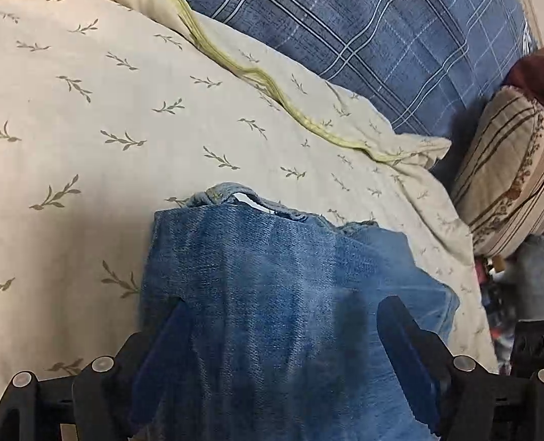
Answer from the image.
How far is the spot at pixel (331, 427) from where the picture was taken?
Around 10.6 centimeters.

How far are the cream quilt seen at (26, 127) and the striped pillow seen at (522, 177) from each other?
The distance is about 72.1 centimeters.

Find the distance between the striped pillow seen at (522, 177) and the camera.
It's 47.3 centimeters away.

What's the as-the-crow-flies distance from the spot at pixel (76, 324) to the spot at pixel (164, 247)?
Straight line: 6.1 centimeters.

